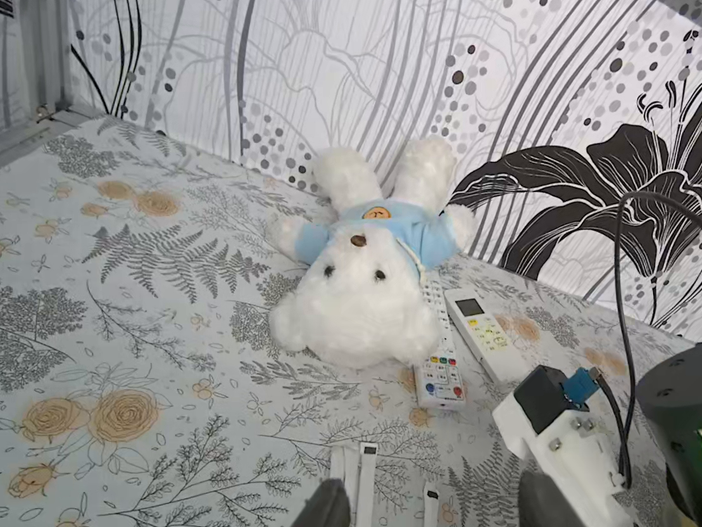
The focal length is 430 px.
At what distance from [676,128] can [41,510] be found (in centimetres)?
72.7

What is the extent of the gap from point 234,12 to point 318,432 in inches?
17.89

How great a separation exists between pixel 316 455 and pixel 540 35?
0.496 meters

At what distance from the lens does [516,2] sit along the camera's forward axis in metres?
0.470

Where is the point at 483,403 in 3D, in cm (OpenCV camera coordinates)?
(14.1, 13.7, 43.4)

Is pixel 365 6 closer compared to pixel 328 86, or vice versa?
pixel 365 6

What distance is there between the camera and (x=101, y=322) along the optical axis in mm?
389

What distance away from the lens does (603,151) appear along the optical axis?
547 millimetres

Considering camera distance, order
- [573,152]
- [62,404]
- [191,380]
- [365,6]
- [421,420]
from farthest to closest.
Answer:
[573,152], [365,6], [421,420], [191,380], [62,404]

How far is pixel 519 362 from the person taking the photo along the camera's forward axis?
1.547ft

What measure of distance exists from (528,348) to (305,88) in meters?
0.424

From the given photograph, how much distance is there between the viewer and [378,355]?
378mm

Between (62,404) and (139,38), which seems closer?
(62,404)

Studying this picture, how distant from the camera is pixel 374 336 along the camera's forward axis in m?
0.369

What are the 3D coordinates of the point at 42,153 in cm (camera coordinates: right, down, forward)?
(-31.2, -10.8, 51.3)

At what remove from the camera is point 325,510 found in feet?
0.275

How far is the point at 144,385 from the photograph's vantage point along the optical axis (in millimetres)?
361

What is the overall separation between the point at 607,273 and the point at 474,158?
11.94 inches

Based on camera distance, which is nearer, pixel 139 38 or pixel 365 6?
pixel 365 6

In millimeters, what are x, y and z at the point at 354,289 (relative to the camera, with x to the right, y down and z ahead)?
(7, 20, 374)

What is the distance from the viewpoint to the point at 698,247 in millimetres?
600

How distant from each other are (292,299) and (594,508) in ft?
0.911

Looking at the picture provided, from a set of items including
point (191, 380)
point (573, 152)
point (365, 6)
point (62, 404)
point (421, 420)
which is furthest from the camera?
point (573, 152)
